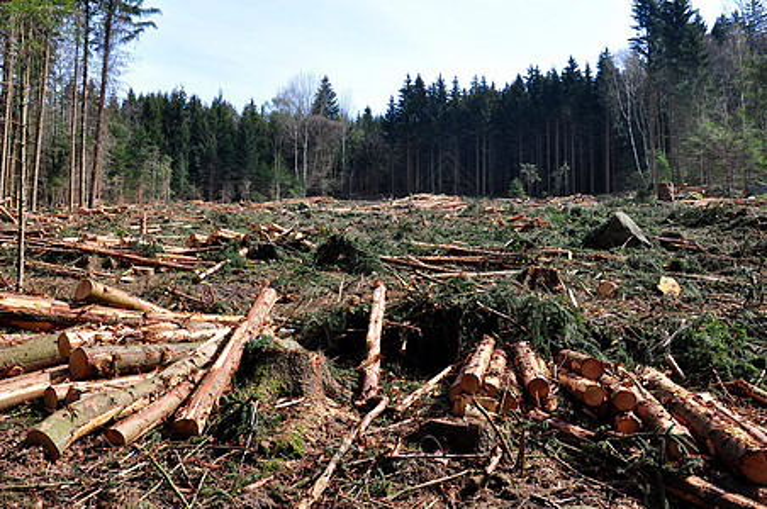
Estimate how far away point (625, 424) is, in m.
3.549
